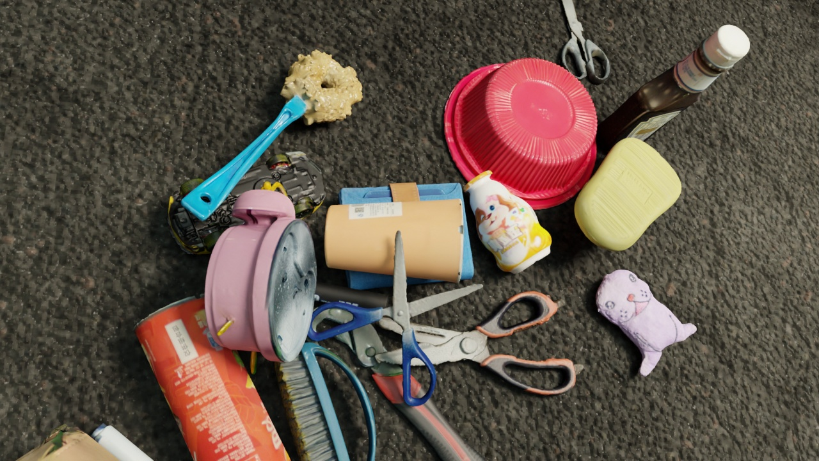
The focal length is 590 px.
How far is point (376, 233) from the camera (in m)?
0.504
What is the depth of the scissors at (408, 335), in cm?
52.6
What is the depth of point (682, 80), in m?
0.620
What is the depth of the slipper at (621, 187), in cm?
65.1
